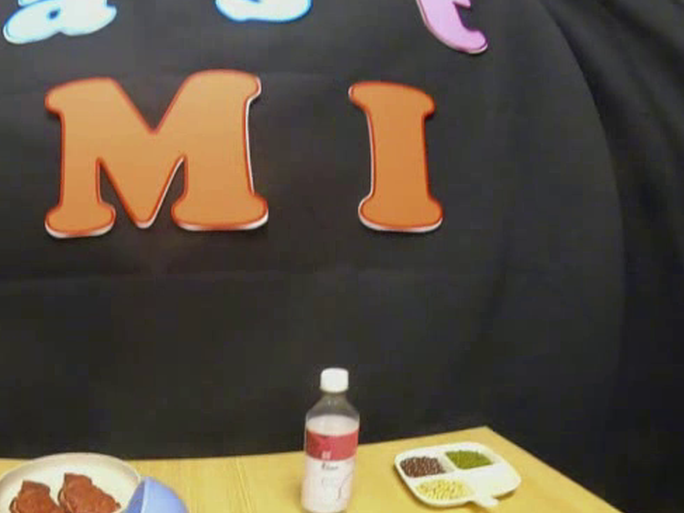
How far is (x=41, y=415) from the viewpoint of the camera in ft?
1.895

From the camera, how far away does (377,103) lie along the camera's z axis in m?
0.758

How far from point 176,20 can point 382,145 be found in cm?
42.6

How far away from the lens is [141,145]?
0.639 m

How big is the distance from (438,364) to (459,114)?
0.512 meters

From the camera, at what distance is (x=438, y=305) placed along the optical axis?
773mm

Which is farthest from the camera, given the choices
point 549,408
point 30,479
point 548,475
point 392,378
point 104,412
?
point 549,408

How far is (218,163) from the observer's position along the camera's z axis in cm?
67.2

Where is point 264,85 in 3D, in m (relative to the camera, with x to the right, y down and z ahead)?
(-0.101, -0.324, 0.704)

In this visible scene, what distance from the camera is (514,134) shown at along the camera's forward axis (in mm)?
841

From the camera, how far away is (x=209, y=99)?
2.214ft

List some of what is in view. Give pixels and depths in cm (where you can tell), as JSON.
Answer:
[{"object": "clear bottle", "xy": [330, 446]}, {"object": "wooden table", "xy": [249, 506], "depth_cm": 45.7}]

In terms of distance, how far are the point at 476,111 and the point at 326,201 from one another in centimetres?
38.3

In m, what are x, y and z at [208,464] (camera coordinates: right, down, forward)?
(-0.179, 0.341, 0.575)

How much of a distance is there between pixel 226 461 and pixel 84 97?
691 millimetres

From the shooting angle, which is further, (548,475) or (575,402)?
(575,402)

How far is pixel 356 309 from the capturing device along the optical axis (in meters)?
0.728
